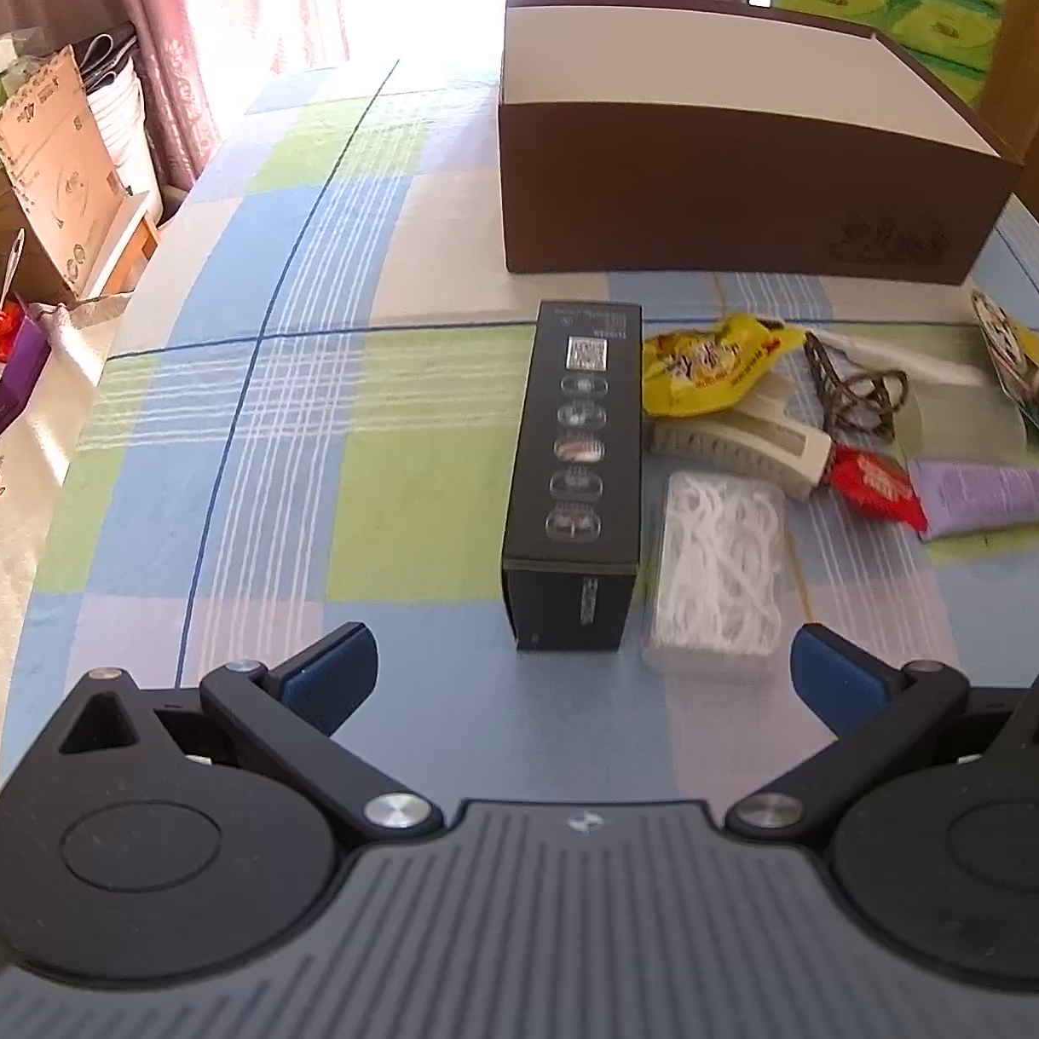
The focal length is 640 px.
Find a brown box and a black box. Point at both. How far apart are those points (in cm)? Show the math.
Brown box: pixel (666, 132), depth ≈ 30.2 cm
Black box: pixel (571, 536), depth ≈ 20.0 cm
Difference in the image plane ≈ 20.7 cm
Depth difference = 30.2 - 20.0 = 10.2 cm
Distance = sqrt(difference in the image plane^2 + depth difference^2) = sqrt(20.7^2 + 10.2^2) = 23.1 cm
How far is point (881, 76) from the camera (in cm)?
44.5
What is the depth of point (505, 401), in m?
0.33
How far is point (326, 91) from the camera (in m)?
0.54
